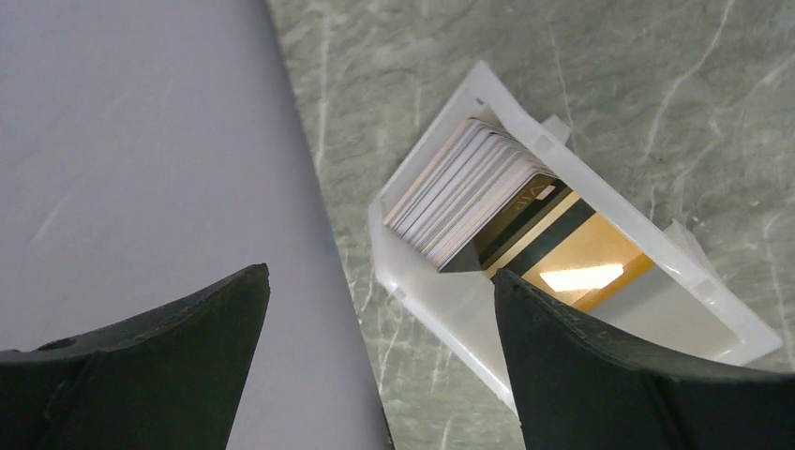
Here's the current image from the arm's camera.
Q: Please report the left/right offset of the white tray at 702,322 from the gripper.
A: From here, 14.8 centimetres to the right.
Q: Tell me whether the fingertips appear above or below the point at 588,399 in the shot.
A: In the shot, the fingertips are above the point at 588,399.
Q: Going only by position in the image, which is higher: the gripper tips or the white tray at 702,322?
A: In the image, the gripper tips appear higher than the white tray at 702,322.
